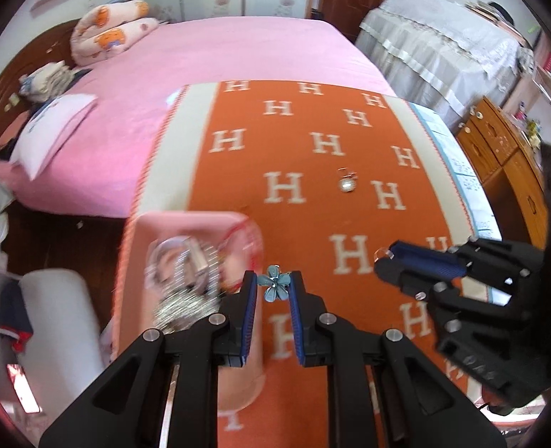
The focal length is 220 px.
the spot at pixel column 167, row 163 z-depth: 28.2cm
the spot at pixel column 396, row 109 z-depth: 40.0cm
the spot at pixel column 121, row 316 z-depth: 15.4cm
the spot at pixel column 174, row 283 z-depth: 20.1cm
